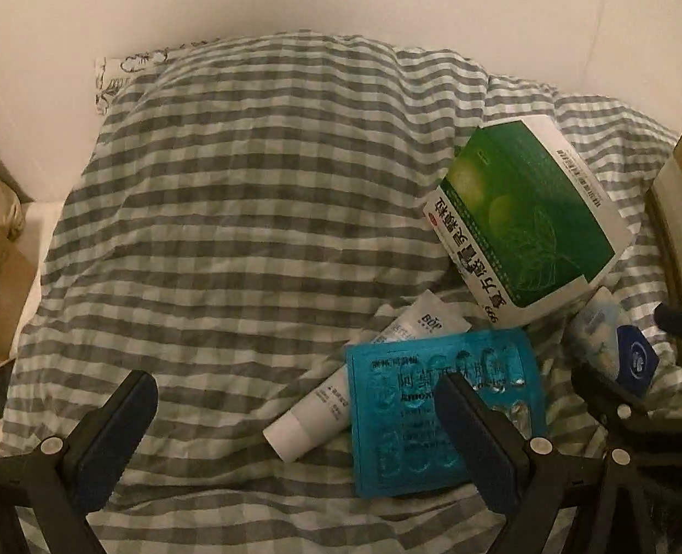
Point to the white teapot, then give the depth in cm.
I can't tell, because I don't see any white teapot.

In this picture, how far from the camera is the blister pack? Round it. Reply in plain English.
Estimated at 13 centimetres.

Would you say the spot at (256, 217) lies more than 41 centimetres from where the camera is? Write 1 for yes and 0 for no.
0

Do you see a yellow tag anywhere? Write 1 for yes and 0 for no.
0

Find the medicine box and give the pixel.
(530, 215)

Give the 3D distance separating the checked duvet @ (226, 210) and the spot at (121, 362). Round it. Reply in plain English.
Somewhere around 10 centimetres.

